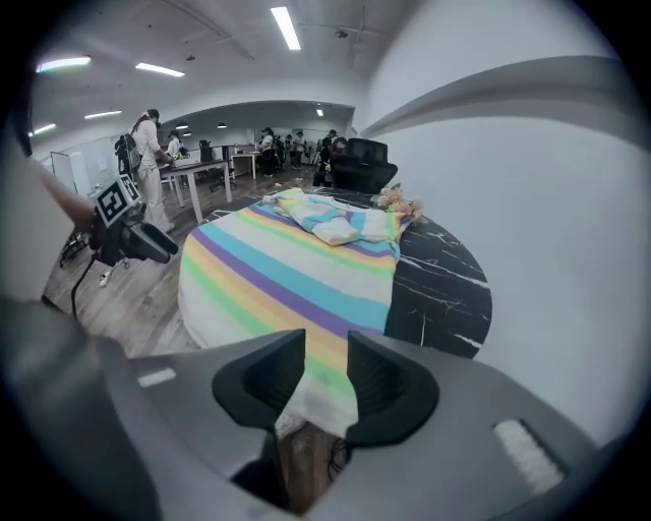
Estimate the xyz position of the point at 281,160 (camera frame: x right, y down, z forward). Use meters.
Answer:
(-1.541, -3.074, 4.382)

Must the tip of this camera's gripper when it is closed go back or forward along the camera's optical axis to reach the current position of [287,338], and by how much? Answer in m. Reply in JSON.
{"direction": "back", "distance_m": 0.024}

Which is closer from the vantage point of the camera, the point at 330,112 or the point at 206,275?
the point at 206,275

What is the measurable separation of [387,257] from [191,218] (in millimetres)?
2617

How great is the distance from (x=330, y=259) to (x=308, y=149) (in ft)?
18.232

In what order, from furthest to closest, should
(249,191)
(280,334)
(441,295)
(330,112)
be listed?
(330,112) > (249,191) > (441,295) > (280,334)

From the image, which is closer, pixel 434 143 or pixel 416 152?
pixel 434 143

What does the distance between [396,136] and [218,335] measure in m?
2.242

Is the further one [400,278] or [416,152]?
[416,152]

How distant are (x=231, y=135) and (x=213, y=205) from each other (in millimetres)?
3185

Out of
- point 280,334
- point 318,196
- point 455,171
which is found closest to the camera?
point 280,334

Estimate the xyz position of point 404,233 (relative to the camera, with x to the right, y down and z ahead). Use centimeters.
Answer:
(21.3, -6.2, 40.7)

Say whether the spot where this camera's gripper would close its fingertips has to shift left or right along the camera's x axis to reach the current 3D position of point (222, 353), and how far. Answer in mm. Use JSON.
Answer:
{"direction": "left", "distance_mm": 39}

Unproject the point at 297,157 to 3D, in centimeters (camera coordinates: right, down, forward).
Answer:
(-104.7, -327.2, 455.7)

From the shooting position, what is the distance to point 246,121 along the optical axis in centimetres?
343.7

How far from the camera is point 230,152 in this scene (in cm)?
336.0

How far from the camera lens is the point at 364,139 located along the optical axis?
0.893 m

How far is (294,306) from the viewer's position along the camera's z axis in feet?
0.588

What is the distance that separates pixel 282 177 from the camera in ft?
13.546

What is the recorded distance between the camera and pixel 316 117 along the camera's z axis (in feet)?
12.560

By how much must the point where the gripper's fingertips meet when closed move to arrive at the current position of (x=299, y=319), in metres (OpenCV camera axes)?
(-0.027, 0.020, 0.060)

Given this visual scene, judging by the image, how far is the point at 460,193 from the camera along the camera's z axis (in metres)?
0.671

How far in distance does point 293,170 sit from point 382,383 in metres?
5.680

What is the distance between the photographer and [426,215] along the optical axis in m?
0.985

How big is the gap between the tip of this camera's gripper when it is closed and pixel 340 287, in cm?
10.8

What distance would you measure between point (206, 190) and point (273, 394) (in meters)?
4.131

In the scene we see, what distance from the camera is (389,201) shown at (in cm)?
46.8
